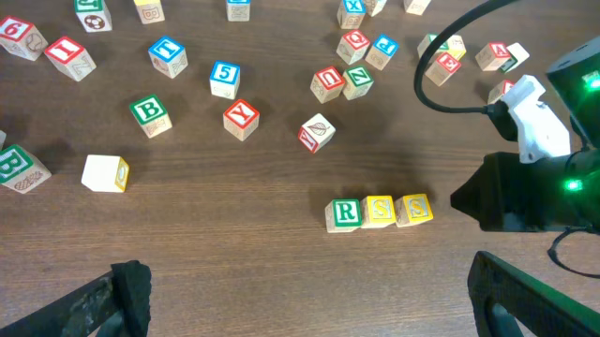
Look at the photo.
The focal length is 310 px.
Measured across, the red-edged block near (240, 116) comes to 4 cm.
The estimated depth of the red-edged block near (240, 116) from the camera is 34 cm.
